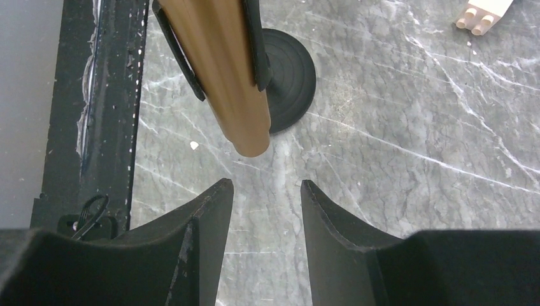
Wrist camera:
- L/R of the black round-based stand at 291,86 w.r.t. gripper: Right.
- end effector to the black round-based stand at 291,86 axial: 15 cm.
